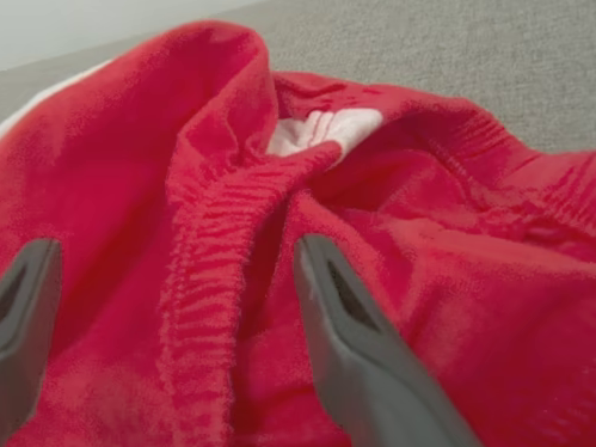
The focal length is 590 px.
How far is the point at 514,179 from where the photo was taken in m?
0.156

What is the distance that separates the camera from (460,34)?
0.235 metres

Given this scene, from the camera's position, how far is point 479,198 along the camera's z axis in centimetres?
15.6

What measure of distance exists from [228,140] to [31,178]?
48 mm

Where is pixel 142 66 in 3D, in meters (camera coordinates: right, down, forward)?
(-0.039, -0.040, 0.145)

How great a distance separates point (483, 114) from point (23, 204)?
0.119 m

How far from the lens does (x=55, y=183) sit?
0.135 metres

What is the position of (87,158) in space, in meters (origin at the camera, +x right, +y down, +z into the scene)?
(-0.051, -0.016, 0.140)

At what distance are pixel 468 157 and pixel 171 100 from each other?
7.9 cm

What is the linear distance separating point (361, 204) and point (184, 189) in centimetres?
4.8

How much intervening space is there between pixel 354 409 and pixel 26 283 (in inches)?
2.17

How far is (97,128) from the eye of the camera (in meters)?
0.140

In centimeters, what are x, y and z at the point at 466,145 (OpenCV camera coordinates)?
(4.3, -2.0, 16.2)

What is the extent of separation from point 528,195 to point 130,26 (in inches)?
19.74

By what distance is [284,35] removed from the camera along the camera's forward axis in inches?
11.36

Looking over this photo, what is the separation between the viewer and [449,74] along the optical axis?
216 millimetres

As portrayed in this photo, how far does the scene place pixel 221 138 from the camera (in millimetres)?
138

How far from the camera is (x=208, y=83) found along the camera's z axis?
155mm
